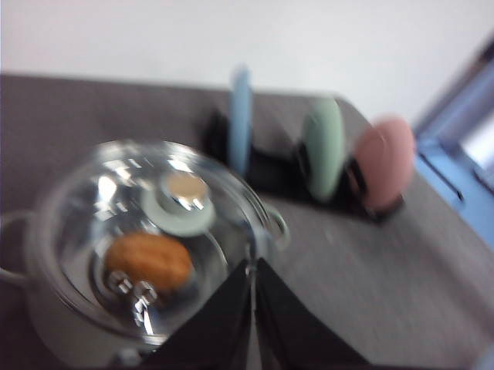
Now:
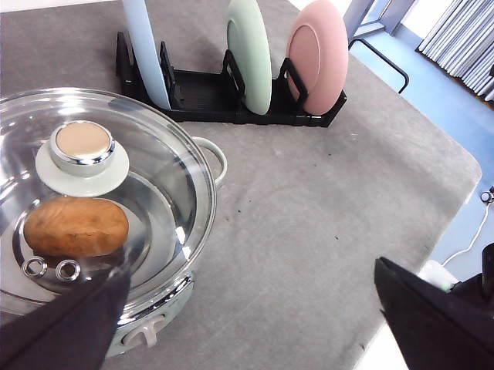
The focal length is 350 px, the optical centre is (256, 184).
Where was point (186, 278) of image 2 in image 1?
hidden
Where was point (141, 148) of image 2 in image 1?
[215, 205]
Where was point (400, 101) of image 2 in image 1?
[456, 218]
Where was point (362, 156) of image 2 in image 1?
[411, 260]
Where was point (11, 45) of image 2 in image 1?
[127, 104]
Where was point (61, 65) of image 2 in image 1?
[161, 127]
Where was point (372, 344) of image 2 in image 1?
out of view
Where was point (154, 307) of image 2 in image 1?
hidden
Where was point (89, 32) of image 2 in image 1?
[188, 106]
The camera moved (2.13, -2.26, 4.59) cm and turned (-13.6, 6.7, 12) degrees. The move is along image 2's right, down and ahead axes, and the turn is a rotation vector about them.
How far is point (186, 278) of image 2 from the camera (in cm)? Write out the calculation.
Same point in image 1: hidden, so can't triangulate
Depth by eye ≈ 31.9 cm
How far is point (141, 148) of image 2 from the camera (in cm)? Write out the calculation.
Same point in image 1: (215, 205)
Lens distortion: small
Corrected for the turn = (215, 205) rotated by (13.6, -6.7, -12) degrees = (169, 134)
Parallax in x = 169 - 141 = 28 px
Pixels from centre = 169 - 256 = -87 px
Depth = (focal length × move right - pixels from centre × move ahead) / parallax = (350 × 2.13 - (-87) × 4.59) / 28 = (745.5 - (-399.33)) / 28 = 1144.83 / 28 = 40.9 cm
